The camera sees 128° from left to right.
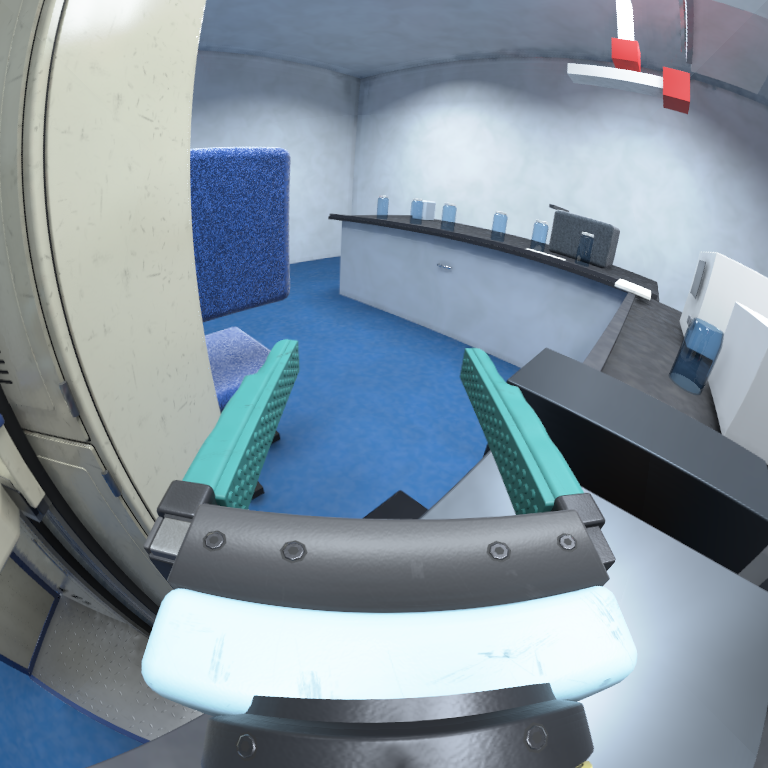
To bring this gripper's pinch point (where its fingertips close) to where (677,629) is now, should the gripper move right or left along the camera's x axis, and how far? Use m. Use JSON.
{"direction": "right", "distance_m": 0.131}

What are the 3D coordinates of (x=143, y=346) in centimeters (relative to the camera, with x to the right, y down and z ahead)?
(-24.7, -3.9, 29.2)

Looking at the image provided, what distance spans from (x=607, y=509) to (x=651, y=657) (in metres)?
0.085

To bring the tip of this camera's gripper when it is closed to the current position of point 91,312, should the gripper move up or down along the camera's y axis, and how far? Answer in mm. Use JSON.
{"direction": "up", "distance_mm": 47}

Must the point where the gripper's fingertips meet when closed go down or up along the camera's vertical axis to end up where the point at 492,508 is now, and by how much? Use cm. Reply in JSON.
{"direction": "down", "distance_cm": 7.2}

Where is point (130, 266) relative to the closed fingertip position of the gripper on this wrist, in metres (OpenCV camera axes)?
(-0.240, -0.100, 0.084)

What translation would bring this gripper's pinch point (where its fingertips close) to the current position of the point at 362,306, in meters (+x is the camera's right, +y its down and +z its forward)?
(-0.211, -0.753, 3.161)

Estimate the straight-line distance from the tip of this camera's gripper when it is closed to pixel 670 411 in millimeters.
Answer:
270

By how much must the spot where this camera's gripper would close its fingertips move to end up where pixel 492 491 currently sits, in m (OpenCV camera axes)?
(0.055, 0.066, -0.008)

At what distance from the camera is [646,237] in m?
2.539

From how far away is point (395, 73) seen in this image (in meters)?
3.570

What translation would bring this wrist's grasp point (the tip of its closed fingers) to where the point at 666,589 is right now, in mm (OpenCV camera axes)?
(134, 109, -66)

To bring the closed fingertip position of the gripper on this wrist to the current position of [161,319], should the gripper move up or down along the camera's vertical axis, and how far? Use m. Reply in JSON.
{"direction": "up", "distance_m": 0.059}

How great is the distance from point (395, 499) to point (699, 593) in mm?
183

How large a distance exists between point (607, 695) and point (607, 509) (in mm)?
99

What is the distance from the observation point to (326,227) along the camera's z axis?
5024mm

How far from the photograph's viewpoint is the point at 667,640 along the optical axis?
0.262 feet

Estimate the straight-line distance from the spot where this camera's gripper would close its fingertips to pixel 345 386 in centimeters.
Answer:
192.2

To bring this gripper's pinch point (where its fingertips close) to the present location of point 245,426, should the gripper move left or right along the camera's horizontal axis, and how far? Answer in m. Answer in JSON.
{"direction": "left", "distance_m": 0.042}

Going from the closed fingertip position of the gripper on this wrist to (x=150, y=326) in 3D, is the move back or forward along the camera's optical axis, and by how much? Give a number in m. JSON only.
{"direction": "forward", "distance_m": 0.134}
